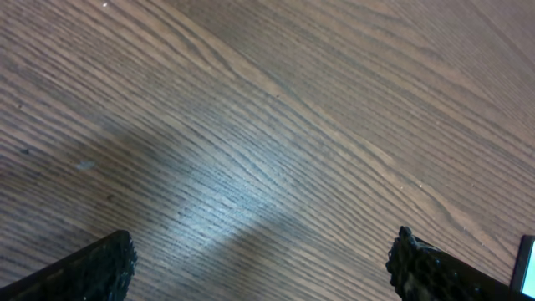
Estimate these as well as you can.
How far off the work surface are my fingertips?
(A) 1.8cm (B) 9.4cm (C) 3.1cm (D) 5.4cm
(D) 5.4cm
